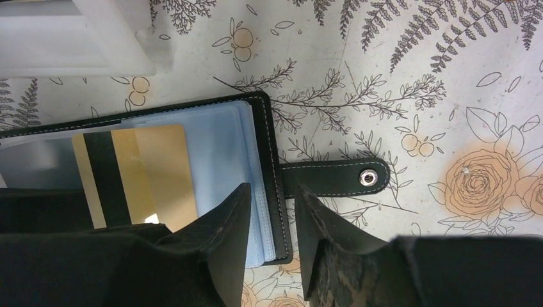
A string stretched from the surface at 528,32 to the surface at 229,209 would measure 7 inches.
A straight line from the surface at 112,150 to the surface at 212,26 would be 3 inches long.
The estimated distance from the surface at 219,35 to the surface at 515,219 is 8 inches.
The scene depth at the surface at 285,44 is 6 inches.
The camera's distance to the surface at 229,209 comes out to 4 inches.
